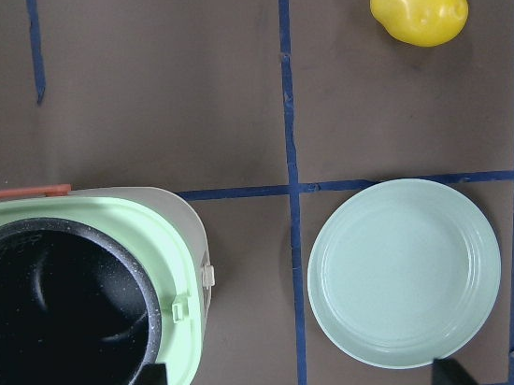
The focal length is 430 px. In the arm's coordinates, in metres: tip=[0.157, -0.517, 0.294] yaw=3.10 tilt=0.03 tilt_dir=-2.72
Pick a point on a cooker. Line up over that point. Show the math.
Cooker: at (66, 317)
Where the gripper would land: (270, 245)
Offset right in the picture: about -0.184 m
Offset up in the picture: about -0.050 m
Picture right, in the arm's axes = (cos(yaw), sin(yaw)) = (cos(3.10), sin(3.10)) = (-0.999, 0.042)
Picture up, in the arm's axes = (-sin(yaw), cos(yaw)) = (-0.042, -0.999)
Move = offset right * picture right + offset up * picture up = -0.184 * (-0.999, 0.042) + (-0.050) * (-0.042, -0.999) = (0.186, 0.042) m
New position = tip + move = (0.157, -0.517) + (0.186, 0.042) = (0.343, -0.475) m
Length of the move = sqrt(0.186^2 + 0.042^2) = 0.191 m
Lined up before moving (within 0.02 m)? 0.191 >= 0.02, so no
